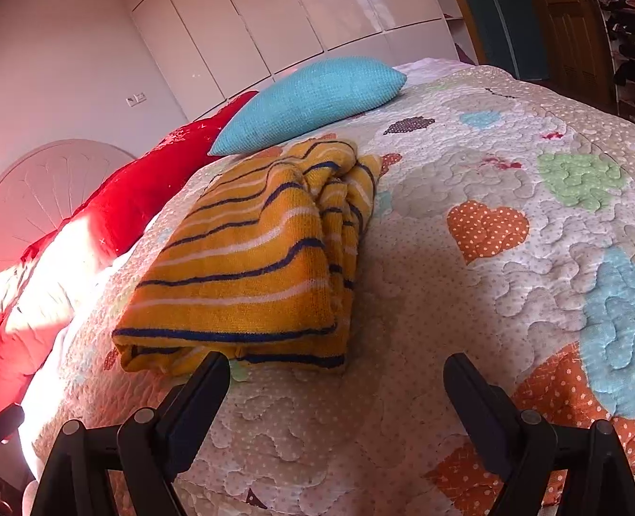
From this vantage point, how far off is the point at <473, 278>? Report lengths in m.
0.147 m
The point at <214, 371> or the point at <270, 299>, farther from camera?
the point at <270, 299>
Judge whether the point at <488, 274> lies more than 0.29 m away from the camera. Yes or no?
no
